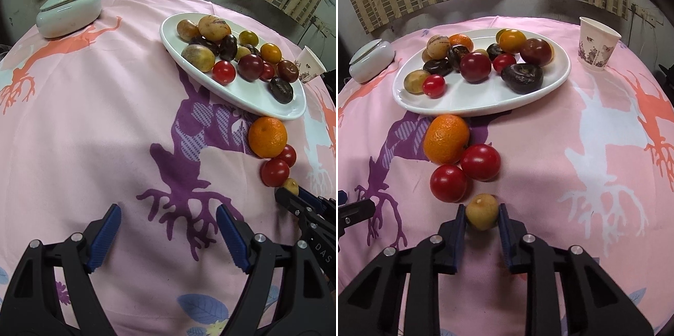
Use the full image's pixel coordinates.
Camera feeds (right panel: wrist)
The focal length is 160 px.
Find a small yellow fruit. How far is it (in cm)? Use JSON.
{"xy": [482, 214], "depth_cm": 10.7}
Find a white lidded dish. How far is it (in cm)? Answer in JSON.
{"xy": [370, 60], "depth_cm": 24.2}
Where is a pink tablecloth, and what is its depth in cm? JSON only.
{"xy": [536, 160], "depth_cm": 13.7}
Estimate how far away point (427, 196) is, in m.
0.139
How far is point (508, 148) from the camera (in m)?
0.145
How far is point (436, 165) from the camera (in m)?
0.151
